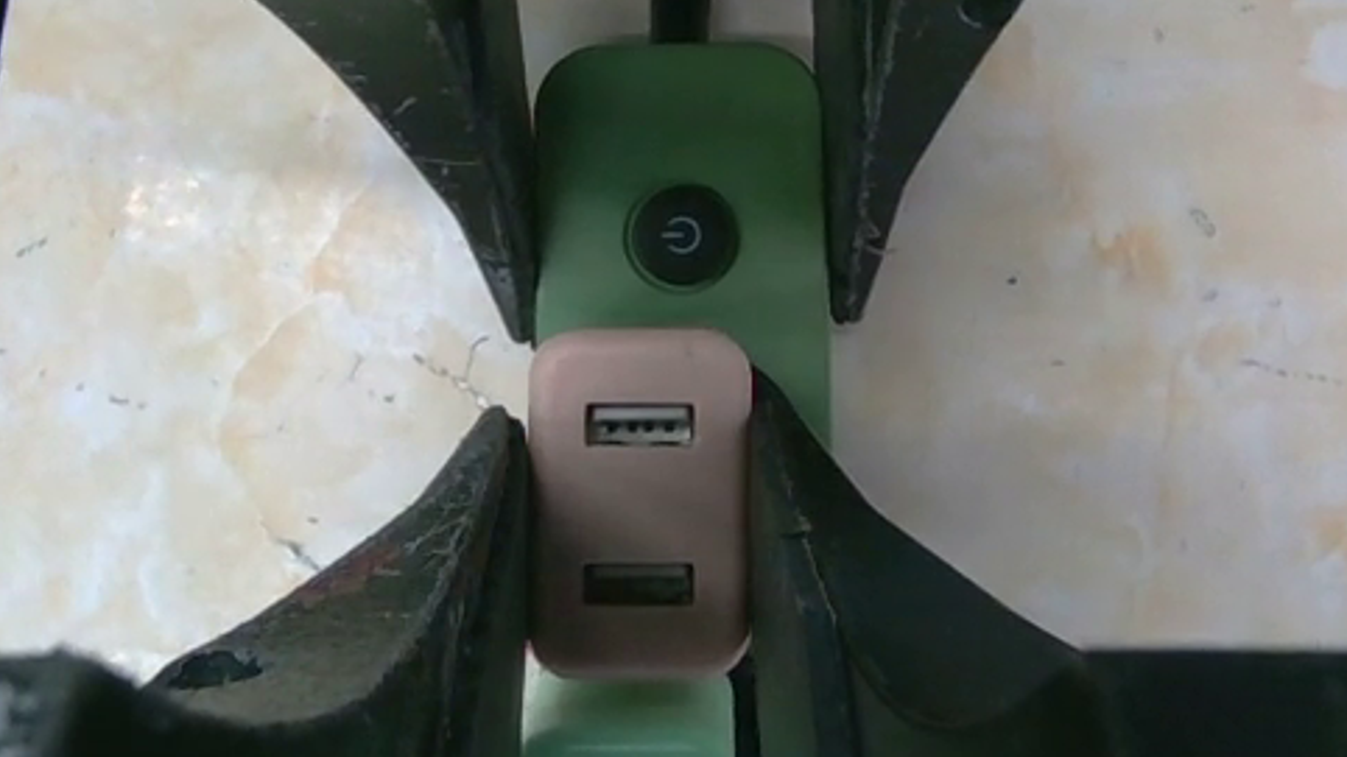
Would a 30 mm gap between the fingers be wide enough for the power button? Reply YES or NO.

YES

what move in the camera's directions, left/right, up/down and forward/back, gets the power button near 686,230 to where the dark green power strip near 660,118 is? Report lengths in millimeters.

left 4 / up 17 / forward 3

